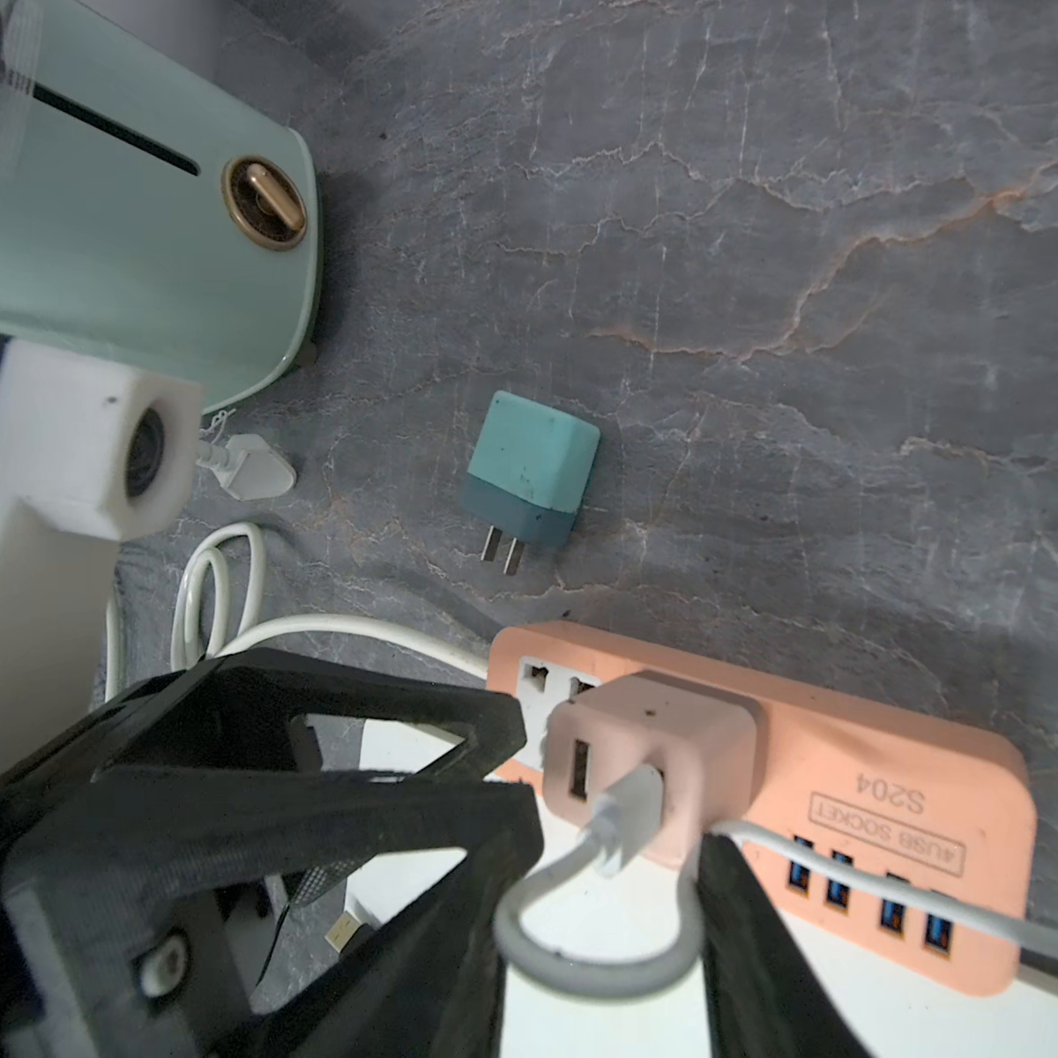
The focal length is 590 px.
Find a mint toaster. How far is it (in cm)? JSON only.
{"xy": [79, 210], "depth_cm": 22.9}
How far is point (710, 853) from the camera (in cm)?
8.7
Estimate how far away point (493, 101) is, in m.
0.272
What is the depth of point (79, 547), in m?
0.120
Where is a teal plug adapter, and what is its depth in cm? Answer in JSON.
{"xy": [532, 472], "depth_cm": 21.1}
